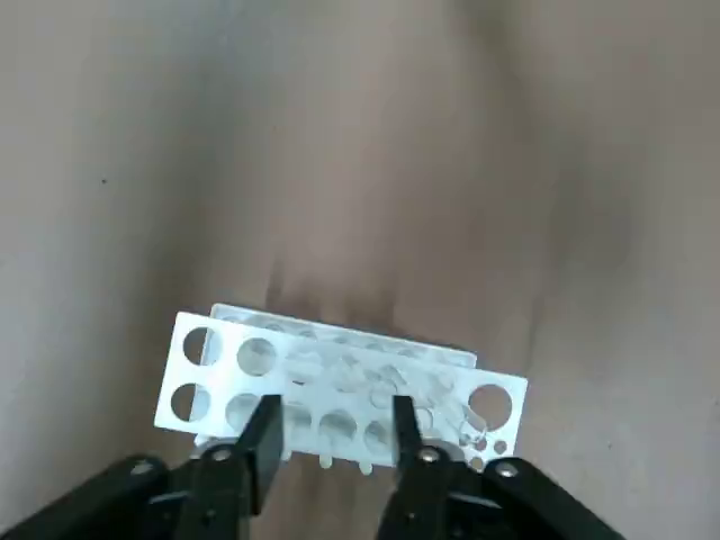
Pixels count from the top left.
Q1. From the fingertips, how far forward (along the gripper axis) is the small white perforated plastic rack at (338, 384), in cm?
A1. Around 11 cm

